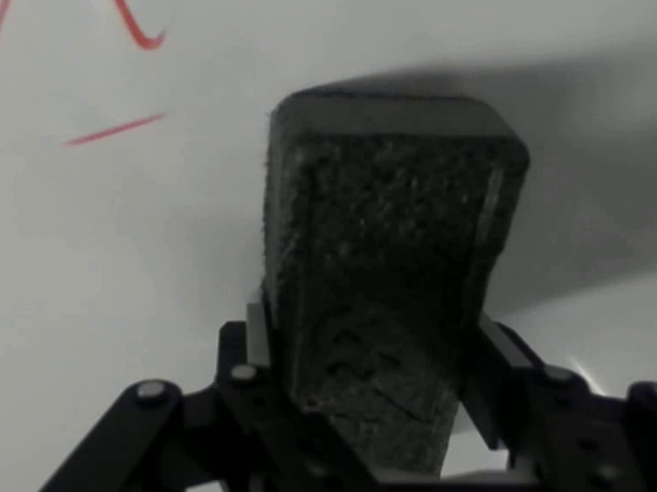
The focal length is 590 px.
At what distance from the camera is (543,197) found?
0.178 meters

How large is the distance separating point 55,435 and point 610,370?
0.189 m

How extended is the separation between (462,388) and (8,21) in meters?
0.138

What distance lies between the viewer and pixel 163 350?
17.7 cm

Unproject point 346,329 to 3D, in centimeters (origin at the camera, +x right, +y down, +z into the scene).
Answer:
(0.4, 2.0, 14.1)

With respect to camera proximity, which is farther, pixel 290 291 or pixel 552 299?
pixel 552 299

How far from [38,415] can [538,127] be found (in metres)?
0.172

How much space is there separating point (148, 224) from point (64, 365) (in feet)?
0.183

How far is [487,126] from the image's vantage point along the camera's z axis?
0.134 metres

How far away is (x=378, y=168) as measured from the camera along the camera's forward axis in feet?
0.412

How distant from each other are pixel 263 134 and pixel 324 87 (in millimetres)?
19

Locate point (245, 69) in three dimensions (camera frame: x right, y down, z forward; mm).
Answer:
(-20, -43, 143)

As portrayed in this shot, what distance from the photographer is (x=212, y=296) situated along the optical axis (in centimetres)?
17.1

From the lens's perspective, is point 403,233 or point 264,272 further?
point 264,272

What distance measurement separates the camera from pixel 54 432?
18.4cm

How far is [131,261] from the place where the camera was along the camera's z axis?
160mm

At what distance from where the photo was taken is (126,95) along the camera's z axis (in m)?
0.138

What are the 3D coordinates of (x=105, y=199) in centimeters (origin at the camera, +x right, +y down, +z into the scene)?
(-5.8, -1.2, 14.9)

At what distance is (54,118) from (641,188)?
160mm

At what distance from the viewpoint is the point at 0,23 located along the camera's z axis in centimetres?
12.3

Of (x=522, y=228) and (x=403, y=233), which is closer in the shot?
(x=403, y=233)
